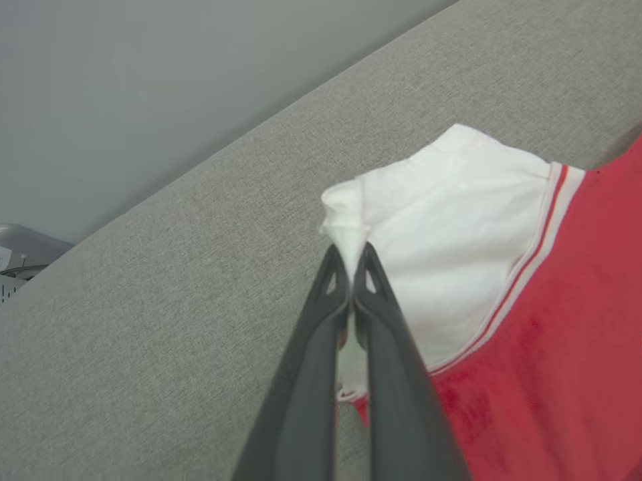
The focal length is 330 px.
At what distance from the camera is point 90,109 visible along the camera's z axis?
37.9cm

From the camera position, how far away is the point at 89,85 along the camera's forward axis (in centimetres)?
35.7

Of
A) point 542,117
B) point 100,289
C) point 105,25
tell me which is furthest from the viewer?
point 105,25

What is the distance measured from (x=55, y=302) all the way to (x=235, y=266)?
14.9 cm

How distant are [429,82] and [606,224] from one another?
15.8 cm

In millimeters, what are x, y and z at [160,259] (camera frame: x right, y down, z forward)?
(-113, 13, 237)

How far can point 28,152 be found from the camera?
0.39m

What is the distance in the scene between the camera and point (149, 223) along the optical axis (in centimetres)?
25.8

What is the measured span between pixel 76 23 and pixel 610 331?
482mm

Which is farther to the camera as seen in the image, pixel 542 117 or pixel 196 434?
pixel 542 117

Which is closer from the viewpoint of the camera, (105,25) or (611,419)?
(611,419)

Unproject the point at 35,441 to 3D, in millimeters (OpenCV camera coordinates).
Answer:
(-181, 128, 210)

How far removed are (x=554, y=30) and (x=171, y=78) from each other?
0.40m

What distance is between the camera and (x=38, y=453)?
206mm

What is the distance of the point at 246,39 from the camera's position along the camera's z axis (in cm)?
39.0

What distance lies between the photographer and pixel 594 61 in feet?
0.72

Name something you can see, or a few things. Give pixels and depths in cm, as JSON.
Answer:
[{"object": "grey wall", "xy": [112, 86], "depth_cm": 36.9}, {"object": "shirt", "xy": [634, 320], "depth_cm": 15.8}]

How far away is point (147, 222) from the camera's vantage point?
25.9 cm
